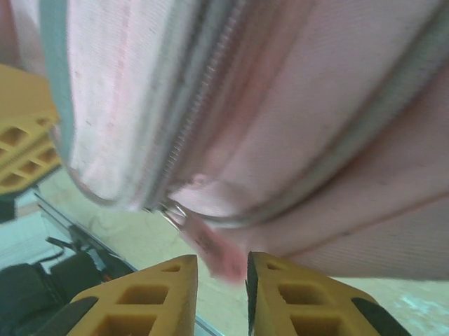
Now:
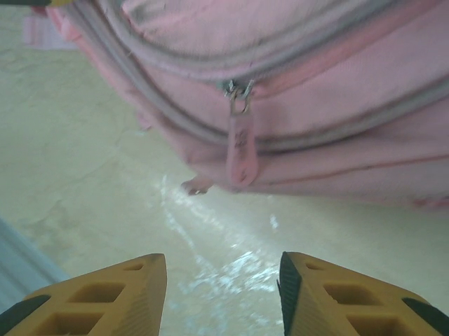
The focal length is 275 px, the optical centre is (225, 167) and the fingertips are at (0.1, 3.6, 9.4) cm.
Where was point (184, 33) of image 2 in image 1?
[100, 180]
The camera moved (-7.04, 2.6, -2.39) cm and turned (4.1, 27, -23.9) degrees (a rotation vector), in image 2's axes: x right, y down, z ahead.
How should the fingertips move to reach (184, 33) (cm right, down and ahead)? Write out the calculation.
In image 1: (100, 180)
Lens distortion: small
Corrected for the turn = (100, 180) rotated by (-4.1, -27, 23.9) degrees = (-110, 99)
Disparity in x = -110 − 184 = -294 px
Pixels from centre = -110 − 225 = -335 px
Depth = (focal length × move right − pixels from centre × move ahead) ÷ disparity = (275 × (-7.04) − (-335) × (-2.39)) ÷ (-294) = (-1936 − 800.65) ÷ (-294) = -2736.65 ÷ (-294) = 9.3 cm
Right of the camera = (x − centre x) × depth ÷ focal length = (184 − 225) × 9.3 ÷ 275 = -1.4 cm
Down from the camera = (y − centre y) × depth ÷ focal length = (33 − 167) × 9.3 ÷ 275 = -4.5 cm
From the fingertips = (right, down, depth) − fingertips = (-1.4, -4.5, 9.3) − (0.1, 3.6, 9.4) = (-1.5, -8.1, -0.1) cm
Between the fingers? no
